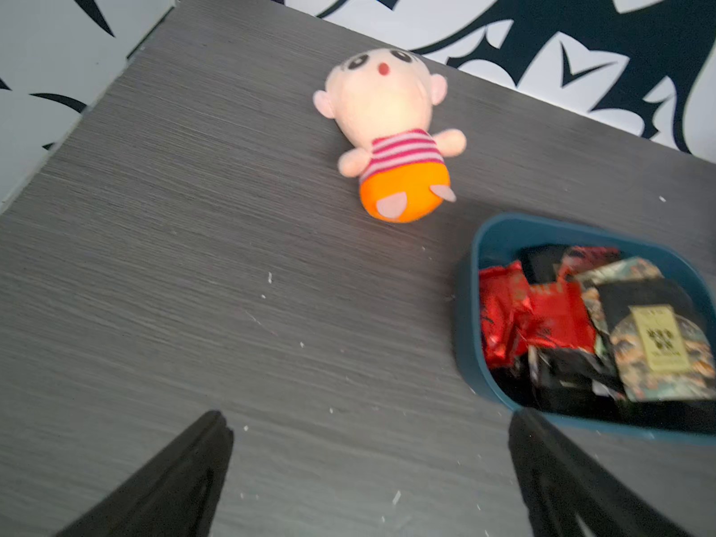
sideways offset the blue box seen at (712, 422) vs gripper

Roughly 0.282 m right for the blue box seen at (712, 422).

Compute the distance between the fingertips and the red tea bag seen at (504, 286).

Roughly 0.217 m.

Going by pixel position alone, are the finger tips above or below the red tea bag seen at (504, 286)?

The finger tips appear below the red tea bag seen at (504, 286) in the picture.

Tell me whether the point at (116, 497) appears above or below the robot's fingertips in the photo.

In the photo, the point at (116, 497) is below the robot's fingertips.

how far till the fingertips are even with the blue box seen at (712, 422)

Around 0.097 m forward.

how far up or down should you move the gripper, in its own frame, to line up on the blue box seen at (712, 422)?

The up/down move of the end effector in its own frame that lines it up with the blue box seen at (712, 422) is 0.129 m down.

